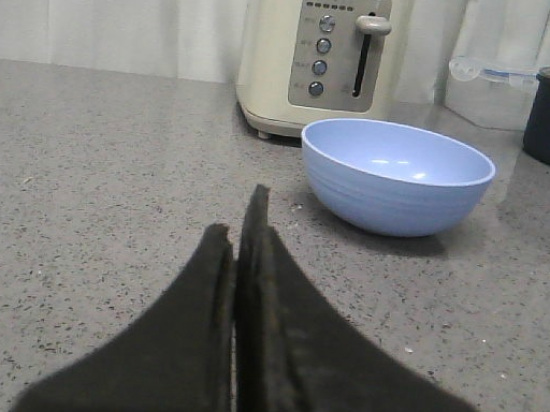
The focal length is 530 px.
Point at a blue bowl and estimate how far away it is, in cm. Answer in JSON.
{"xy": [401, 180], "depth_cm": 31.6}
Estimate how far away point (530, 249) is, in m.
0.376
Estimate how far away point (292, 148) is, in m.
0.524
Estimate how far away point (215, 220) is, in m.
0.361
